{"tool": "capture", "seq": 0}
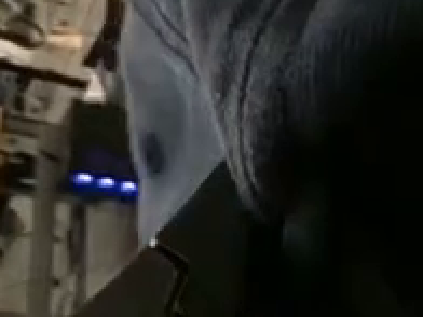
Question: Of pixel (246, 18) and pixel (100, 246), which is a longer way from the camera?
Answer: pixel (100, 246)

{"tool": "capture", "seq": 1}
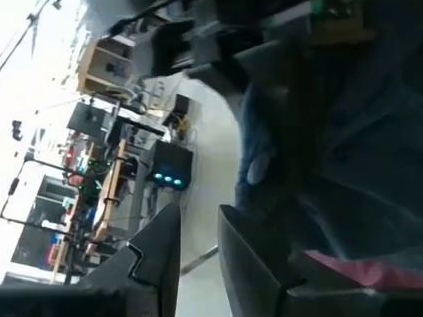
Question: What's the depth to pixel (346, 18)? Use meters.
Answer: 0.13

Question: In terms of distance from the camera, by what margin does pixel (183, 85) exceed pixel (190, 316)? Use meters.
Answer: 2.29

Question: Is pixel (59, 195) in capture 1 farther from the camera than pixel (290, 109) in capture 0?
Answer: Yes.

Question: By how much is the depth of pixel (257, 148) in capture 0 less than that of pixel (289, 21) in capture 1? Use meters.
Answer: 0.04

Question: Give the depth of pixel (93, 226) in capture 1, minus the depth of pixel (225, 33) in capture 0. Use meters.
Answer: 3.25

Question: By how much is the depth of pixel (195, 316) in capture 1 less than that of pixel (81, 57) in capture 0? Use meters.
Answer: 2.14

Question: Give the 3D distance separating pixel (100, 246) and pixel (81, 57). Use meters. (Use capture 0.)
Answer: 1.55

